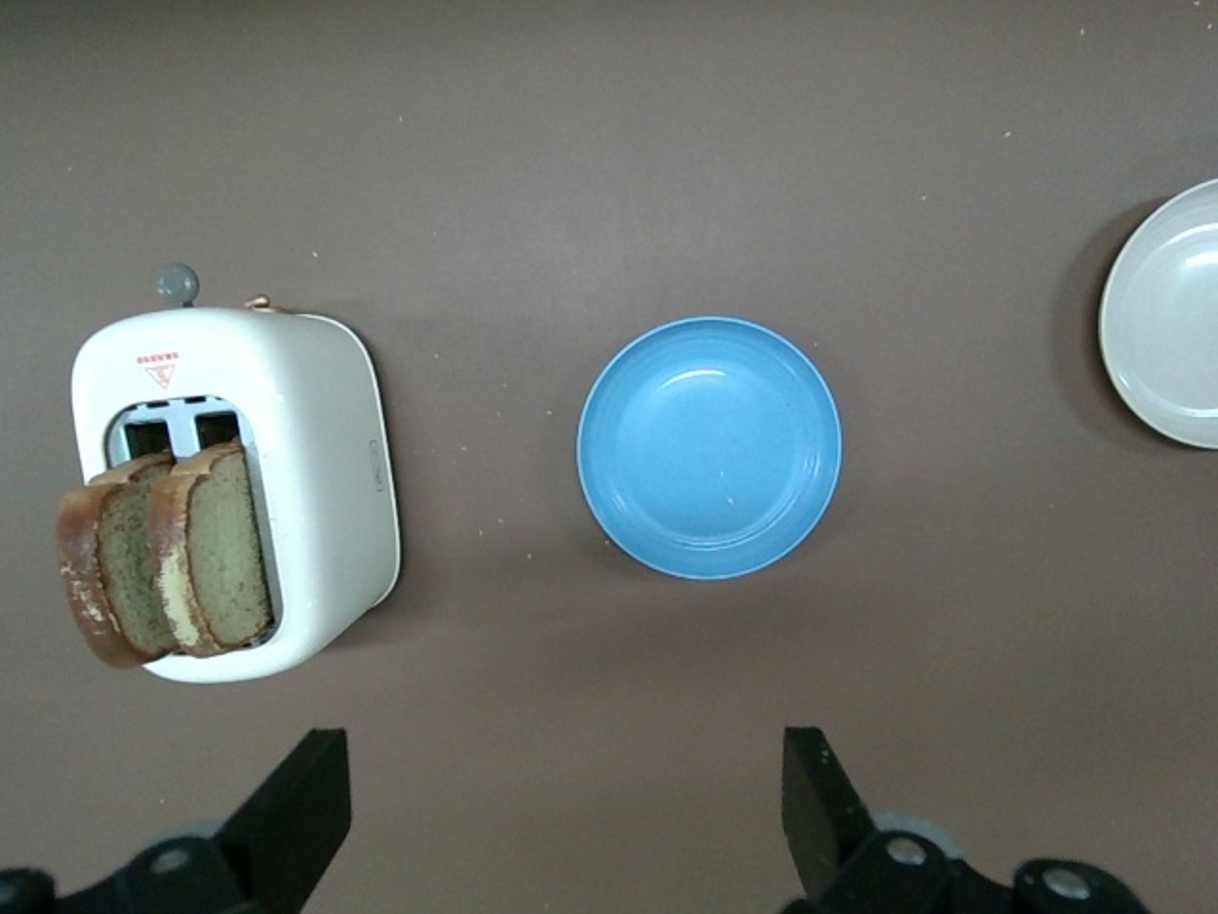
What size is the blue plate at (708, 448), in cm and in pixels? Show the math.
Real size ≈ 19.8 cm
Opposite edges: (577, 448), (840, 448)
Apparent size = 840 − 577 = 263 px
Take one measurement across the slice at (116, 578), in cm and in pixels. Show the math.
Real size ≈ 10.3 cm
Opposite edges: (114, 468), (118, 666)
Apparent size = √((118 − 114)² + (666 − 468)²) = 198 px
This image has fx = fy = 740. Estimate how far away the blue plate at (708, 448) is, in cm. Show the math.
Depth = focal length × real size / apparent size = 740 × 19.8 / 263 = 55.7 cm
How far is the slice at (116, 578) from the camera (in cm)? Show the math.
Depth = focal length × real size / apparent size = 740 × 10.3 / 198 = 38.5 cm
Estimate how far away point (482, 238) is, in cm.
56.0
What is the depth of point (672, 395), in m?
0.564
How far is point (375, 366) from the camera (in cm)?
57.3
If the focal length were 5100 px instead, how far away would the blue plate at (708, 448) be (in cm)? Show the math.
Depth = focal length × real size / apparent size = 5100 × 19.8 / 263 = 384.0 cm
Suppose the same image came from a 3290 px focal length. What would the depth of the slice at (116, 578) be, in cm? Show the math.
Depth = focal length × real size / apparent size = 3290 × 10.3 / 198 = 171.1 cm
